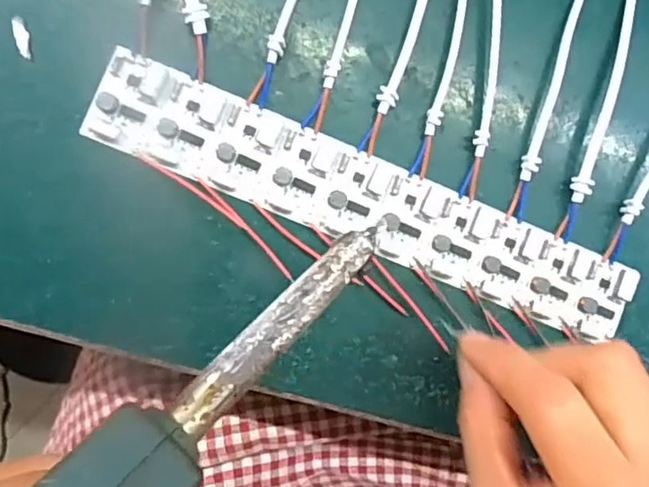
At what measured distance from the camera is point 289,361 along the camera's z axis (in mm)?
251

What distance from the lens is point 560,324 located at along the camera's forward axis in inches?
10.43

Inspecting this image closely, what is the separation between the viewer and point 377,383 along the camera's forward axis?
0.847ft

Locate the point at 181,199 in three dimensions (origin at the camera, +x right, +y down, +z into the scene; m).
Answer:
(-0.057, -0.018, 0.248)

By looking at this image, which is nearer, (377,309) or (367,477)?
(377,309)

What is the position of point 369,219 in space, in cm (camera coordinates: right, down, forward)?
(1.9, -1.0, 25.5)

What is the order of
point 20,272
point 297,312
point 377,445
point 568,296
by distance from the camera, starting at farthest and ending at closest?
point 377,445 > point 568,296 > point 20,272 > point 297,312

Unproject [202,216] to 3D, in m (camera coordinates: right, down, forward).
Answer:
(-0.049, -0.011, 0.249)

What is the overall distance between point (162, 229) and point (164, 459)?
12.1 cm

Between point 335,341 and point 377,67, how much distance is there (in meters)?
0.12

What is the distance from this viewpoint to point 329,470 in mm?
372

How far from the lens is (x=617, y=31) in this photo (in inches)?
10.47

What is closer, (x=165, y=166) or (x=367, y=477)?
(x=165, y=166)

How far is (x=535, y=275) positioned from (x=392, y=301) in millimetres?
66

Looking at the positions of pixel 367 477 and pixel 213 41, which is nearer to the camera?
pixel 213 41

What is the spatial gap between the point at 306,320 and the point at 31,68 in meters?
0.15

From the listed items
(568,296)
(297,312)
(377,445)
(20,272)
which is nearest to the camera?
(297,312)

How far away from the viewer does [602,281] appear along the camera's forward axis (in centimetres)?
26.9

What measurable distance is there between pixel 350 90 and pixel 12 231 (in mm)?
142

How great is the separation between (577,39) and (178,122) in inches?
6.96

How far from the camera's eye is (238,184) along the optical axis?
0.25m

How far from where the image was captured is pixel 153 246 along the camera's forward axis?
0.25 meters

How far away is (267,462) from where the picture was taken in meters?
0.36
